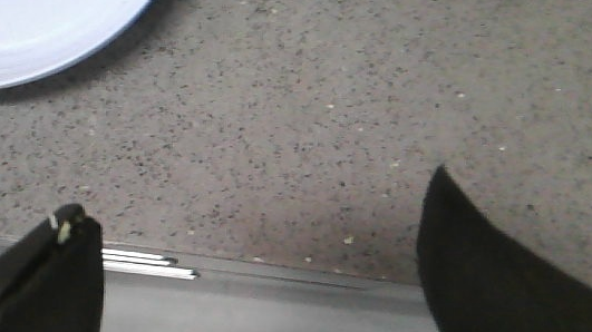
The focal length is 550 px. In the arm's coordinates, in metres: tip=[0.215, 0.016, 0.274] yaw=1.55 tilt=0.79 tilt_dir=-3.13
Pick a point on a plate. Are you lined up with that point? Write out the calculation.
Plate: at (5, 19)
Going straight down, the gripper lands at: (270, 296)
Offset right in the picture: about -0.153 m
Offset up in the picture: about 0.156 m
Picture right, in the arm's axes = (cos(yaw), sin(yaw)) = (cos(1.55), sin(1.55)) = (0.021, 1.000)
Picture up, in the arm's axes = (-sin(yaw), cos(yaw)) = (-1.000, 0.021)
Move = offset right * picture right + offset up * picture up = -0.153 * (0.021, 1.000) + 0.156 * (-1.000, 0.021) = (-0.159, -0.150) m
Goal = tip + move = (0.215, 0.016) + (-0.159, -0.150) = (0.056, -0.134) m
Distance to move = sqrt((-0.159)^2 + (-0.150)^2) = 0.219 m
Lined up (within 0.02 m)? 0.219 >= 0.02, so no
